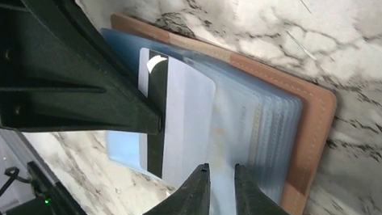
how far left or right do the fingers have to go to be in line with the credit cards located at (185, 115)
Report lengths in cm. Reply in plain English.
For the credit cards located at (185, 115): 2.0 cm to the left.
How far to the side of the end effector does the sleeves located at (252, 124) lie (cm)? Answer in a sentence.
It comes to 1.4 cm to the right.
Would a 2 cm advance of the TCP along its approach vector fall short of the credit cards located at (185, 115)?
yep
how far ahead along the gripper direction is the sleeves located at (252, 124)
Report lengths in cm. Tell me briefly.
Roughly 0.9 cm.
